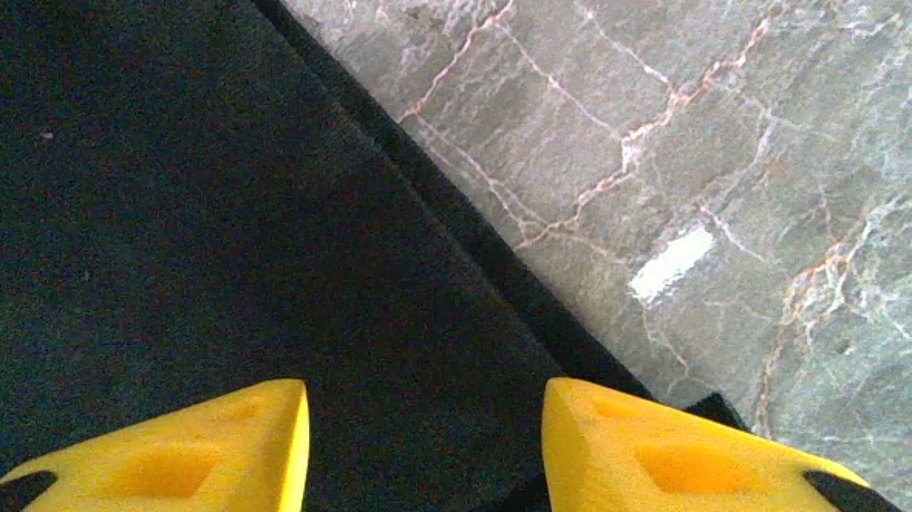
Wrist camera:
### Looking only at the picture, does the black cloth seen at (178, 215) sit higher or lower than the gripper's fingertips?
higher

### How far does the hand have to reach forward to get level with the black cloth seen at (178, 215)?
1.7cm

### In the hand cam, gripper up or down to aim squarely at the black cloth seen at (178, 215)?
up

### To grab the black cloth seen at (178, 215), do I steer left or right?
left

